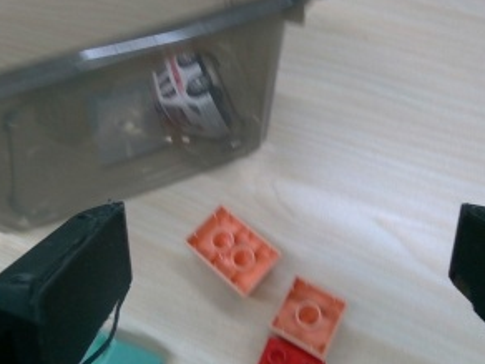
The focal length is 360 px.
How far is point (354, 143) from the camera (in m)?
0.260
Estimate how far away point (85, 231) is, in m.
0.075
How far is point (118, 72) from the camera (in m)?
0.130
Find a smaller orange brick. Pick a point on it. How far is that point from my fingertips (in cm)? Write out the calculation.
Where the fingertips would meet: at (285, 213), depth ≈ 11.2 cm
Smaller orange brick: at (241, 256), depth ≈ 20.6 cm
Ahead = object depth − fingertip depth = 20.6 − 11.2 = 9.4 cm
Right of the fingertips ≈ -1.7 cm
Down from the fingertips ≈ 3.0 cm
Straight-line distance = √(ahead² + right² + down²) = √(9.4² + (-1.7)² + 3.0²) = 10.0 cm
